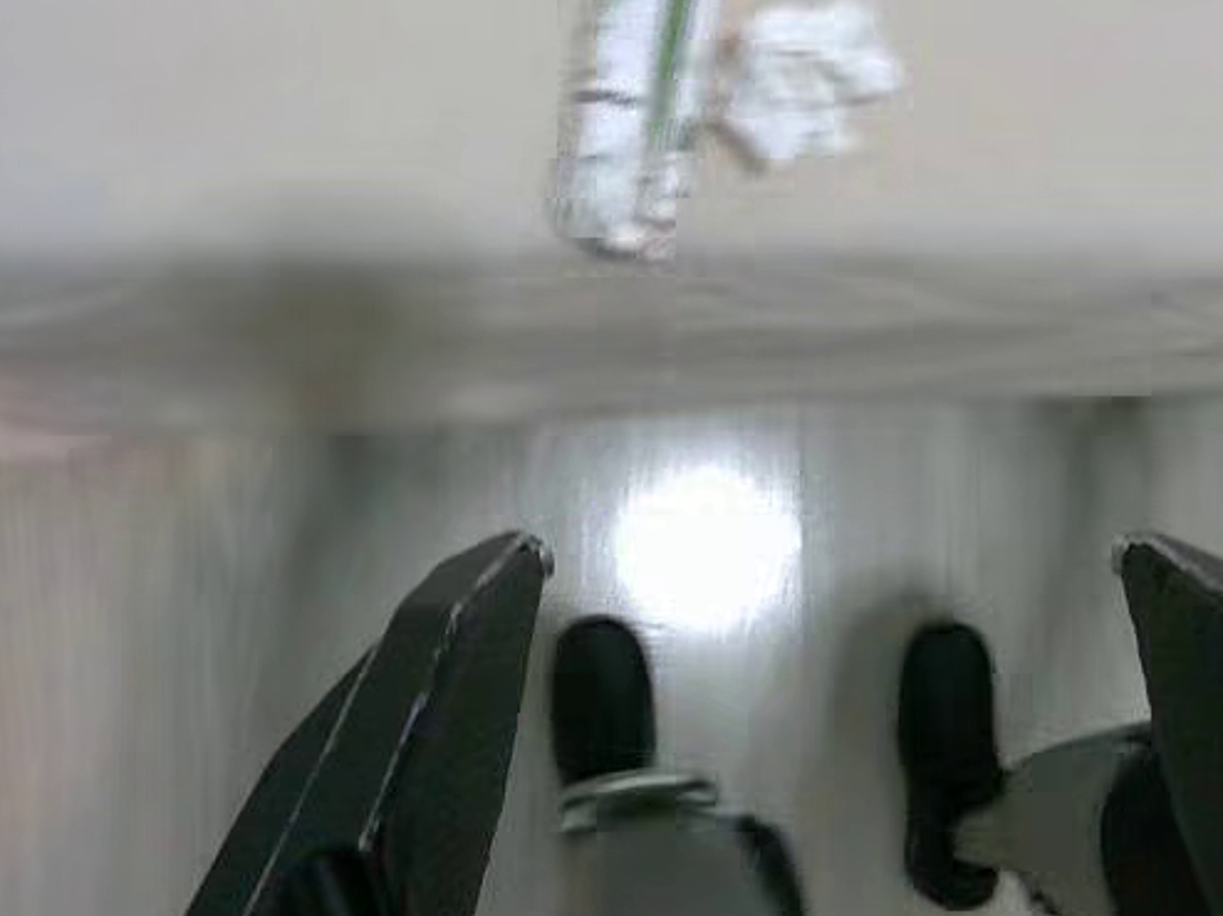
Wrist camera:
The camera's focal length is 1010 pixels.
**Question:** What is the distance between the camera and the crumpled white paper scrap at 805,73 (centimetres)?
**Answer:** 27.5 cm.

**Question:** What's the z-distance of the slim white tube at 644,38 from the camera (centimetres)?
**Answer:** 27.1 cm.

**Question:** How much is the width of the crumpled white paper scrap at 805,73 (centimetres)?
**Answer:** 5.2 cm.

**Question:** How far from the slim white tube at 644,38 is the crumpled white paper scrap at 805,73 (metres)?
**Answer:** 0.044 m.

